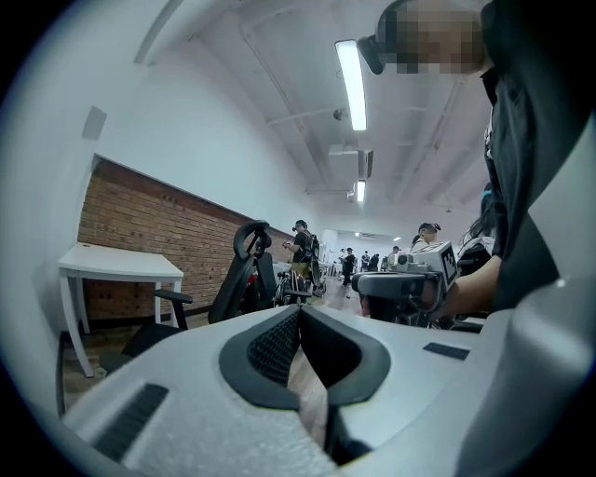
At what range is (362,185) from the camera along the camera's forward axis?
3078mm

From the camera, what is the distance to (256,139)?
6.413ft

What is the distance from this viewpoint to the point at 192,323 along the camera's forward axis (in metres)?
1.310

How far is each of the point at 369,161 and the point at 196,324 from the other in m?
3.595

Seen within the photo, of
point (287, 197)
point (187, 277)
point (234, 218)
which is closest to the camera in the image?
point (187, 277)

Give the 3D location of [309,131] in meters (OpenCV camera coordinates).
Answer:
(0.206, -2.010, 2.349)

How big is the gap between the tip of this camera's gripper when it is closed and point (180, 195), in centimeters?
177.9

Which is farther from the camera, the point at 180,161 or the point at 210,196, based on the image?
the point at 210,196

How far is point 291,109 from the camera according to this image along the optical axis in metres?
1.823

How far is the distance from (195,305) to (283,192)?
2527mm

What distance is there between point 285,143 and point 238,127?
1.206m

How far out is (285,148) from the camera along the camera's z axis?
269.8cm

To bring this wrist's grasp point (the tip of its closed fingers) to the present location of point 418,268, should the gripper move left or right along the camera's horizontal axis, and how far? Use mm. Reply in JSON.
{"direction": "right", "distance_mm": 168}

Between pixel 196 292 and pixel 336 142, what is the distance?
349.0 centimetres

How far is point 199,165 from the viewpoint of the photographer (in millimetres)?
1288

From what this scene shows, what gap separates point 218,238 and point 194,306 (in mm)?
962

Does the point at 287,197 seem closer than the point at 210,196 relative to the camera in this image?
No

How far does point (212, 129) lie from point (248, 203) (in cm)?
113.7

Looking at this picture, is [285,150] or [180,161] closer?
[180,161]

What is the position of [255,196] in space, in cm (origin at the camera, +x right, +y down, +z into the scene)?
(-70.4, -65.0, 219.1)

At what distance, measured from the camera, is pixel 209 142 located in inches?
51.31

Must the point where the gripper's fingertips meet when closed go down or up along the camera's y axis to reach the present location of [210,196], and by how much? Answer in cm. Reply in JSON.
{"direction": "up", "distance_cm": 53.5}

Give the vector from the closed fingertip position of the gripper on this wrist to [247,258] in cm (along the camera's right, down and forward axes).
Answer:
(-20.6, 3.3, 40.7)

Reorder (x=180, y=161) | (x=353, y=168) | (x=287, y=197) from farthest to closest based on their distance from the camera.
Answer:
(x=287, y=197)
(x=353, y=168)
(x=180, y=161)

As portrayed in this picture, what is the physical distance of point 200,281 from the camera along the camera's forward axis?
156.8 centimetres

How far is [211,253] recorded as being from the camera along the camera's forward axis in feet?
5.597

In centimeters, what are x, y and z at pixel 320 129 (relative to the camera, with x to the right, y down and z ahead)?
(40.7, -199.5, 223.9)
